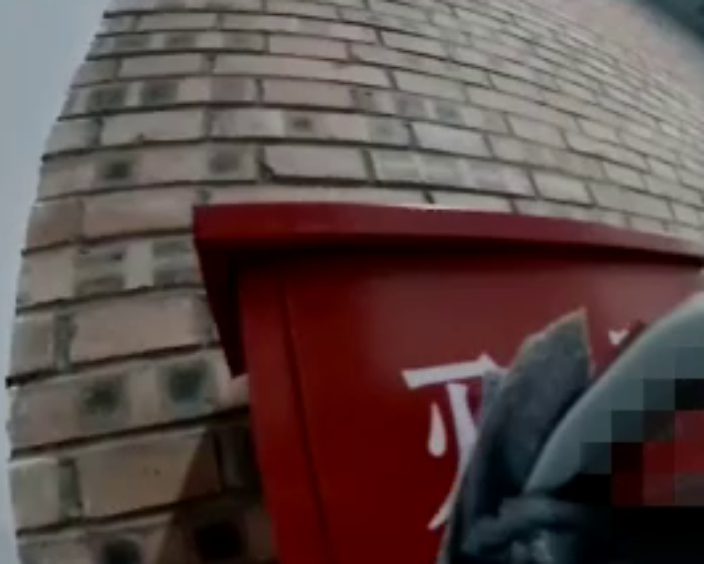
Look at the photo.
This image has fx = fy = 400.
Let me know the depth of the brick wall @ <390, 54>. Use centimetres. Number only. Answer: 62.0
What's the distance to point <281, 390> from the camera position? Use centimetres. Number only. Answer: 13.8
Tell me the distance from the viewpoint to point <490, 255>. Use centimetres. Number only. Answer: 18.6
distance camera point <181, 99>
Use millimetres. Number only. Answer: 482
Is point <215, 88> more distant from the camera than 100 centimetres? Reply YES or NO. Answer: NO
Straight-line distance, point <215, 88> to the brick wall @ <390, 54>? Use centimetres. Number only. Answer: 27.8
